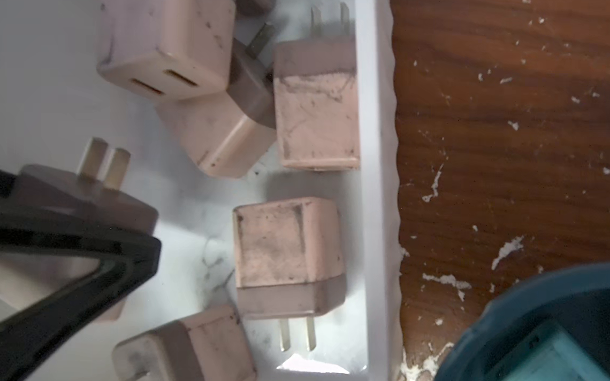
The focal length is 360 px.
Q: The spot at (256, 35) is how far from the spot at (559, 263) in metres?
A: 0.164 m
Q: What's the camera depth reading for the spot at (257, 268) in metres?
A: 0.155 m
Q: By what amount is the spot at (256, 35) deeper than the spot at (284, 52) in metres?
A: 0.030 m
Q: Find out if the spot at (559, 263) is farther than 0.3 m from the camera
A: no
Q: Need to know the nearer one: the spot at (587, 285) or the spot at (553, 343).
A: the spot at (587, 285)
